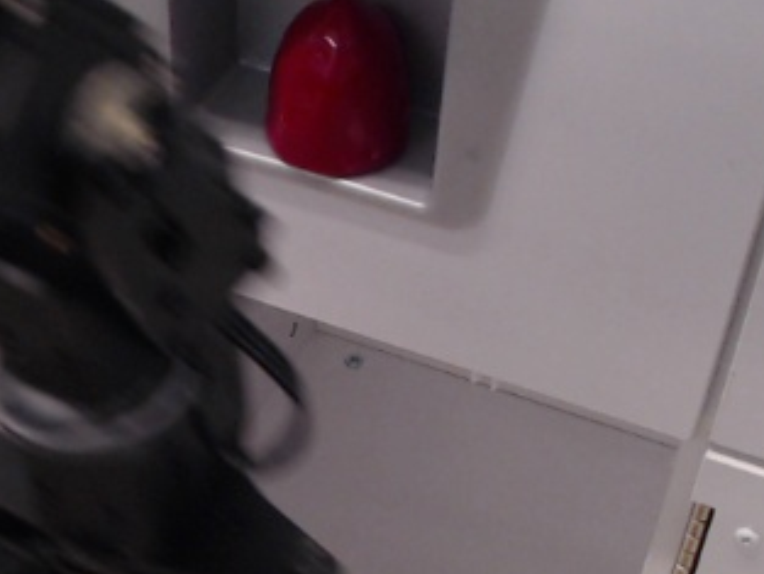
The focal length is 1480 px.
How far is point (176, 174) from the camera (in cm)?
23.6
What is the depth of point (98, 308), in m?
0.251
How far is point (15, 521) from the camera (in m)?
0.344
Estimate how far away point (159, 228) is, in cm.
23.8
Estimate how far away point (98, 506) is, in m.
0.302
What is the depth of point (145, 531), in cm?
30.1
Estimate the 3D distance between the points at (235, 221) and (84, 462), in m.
0.053
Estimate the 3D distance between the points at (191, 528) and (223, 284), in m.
0.069
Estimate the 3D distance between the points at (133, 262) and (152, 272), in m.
0.007
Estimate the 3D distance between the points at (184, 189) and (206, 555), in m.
0.097
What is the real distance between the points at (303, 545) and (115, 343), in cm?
7.6
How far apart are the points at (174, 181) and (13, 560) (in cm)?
12.9
